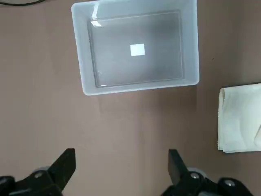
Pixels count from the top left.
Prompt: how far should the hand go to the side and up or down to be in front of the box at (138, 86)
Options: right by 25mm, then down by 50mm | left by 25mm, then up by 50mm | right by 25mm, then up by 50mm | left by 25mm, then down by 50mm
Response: right by 25mm, then up by 50mm

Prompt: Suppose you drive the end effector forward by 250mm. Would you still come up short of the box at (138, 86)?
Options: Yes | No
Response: Yes

